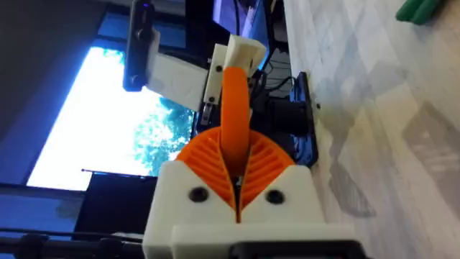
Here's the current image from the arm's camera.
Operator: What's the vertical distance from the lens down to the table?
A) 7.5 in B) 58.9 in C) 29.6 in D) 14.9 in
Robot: A
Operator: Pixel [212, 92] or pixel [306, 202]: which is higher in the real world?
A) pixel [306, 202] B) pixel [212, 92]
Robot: B
